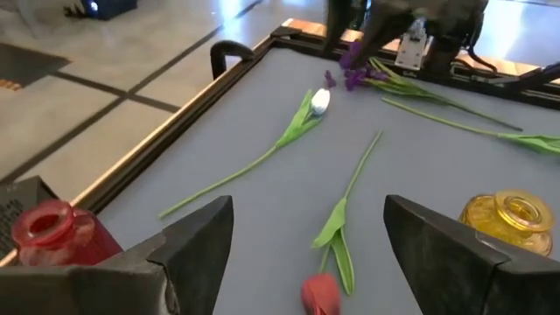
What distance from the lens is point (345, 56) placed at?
0.562m

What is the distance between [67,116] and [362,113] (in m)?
2.021

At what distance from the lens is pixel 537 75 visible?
0.522 metres

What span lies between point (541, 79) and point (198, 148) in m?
0.632

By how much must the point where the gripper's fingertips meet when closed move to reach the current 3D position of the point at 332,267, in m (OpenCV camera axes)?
(0.045, 0.100, 0.205)

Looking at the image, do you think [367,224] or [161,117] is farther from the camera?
[161,117]

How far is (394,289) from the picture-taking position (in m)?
0.300

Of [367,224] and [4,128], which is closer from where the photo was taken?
[367,224]

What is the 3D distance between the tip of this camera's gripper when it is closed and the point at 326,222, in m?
0.221

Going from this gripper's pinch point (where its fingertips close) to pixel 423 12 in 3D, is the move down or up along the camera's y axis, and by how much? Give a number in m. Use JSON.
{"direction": "up", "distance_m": 0.160}

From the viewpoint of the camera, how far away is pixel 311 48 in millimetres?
657

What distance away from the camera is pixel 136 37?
2.656 metres

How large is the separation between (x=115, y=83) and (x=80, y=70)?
39.4 centimetres

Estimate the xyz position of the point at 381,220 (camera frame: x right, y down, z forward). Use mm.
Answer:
(126, 77, 359)

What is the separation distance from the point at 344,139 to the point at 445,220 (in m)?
0.388

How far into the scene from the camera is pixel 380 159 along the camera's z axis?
1.419 ft

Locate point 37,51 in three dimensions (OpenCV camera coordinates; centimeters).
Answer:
(-209.9, -93.2, 239.6)

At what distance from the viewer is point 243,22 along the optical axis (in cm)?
296.8

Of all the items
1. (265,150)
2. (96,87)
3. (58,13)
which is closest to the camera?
(265,150)

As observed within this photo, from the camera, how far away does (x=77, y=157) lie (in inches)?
61.62

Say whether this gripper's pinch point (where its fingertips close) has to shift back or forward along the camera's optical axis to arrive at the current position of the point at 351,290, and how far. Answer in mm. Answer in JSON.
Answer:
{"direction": "forward", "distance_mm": 187}

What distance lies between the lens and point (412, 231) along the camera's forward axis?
8.6cm

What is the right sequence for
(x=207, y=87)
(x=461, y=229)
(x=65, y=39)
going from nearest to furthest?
(x=461, y=229), (x=207, y=87), (x=65, y=39)

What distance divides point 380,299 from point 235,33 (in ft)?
9.452

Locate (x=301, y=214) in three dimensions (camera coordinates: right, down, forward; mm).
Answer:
(24, 69, 361)

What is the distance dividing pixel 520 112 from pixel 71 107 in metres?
2.319

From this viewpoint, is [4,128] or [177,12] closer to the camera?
[4,128]
